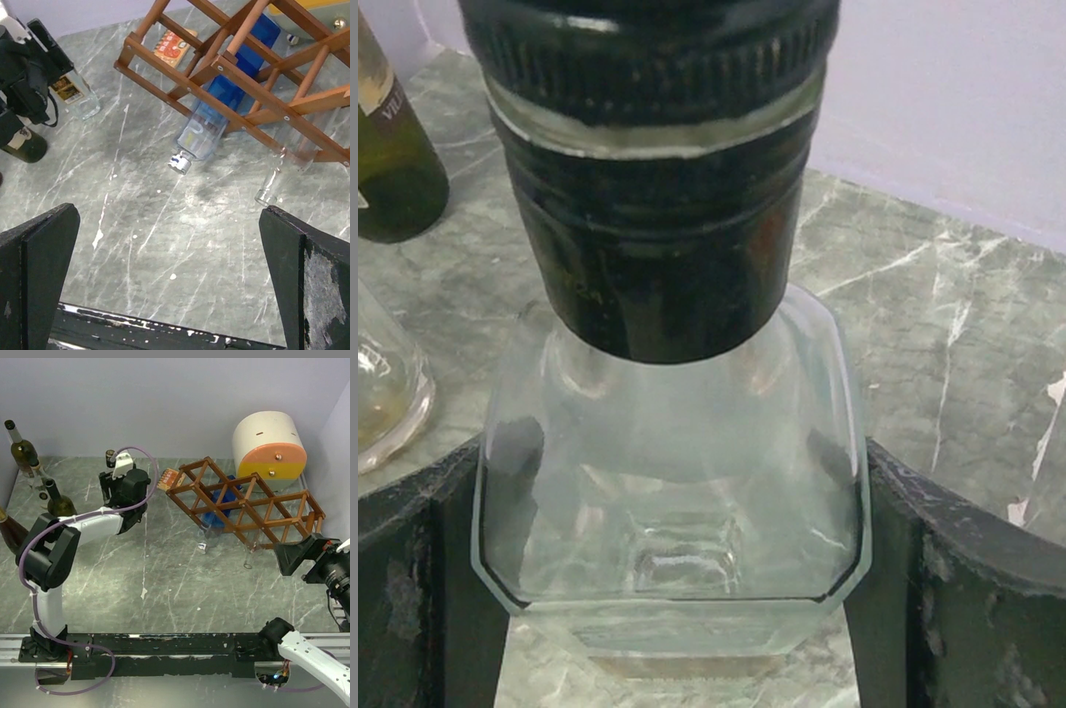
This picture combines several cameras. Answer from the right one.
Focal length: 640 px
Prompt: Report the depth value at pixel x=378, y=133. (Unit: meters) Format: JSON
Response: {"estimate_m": 0.346}

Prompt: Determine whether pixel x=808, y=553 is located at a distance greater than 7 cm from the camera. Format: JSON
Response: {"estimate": true}

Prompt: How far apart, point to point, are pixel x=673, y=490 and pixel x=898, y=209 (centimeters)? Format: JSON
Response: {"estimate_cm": 33.4}

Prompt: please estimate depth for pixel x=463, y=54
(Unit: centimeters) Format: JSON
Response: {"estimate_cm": 51.0}

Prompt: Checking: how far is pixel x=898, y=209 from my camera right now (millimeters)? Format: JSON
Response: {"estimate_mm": 391}

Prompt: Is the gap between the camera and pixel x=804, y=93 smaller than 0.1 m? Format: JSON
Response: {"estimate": true}

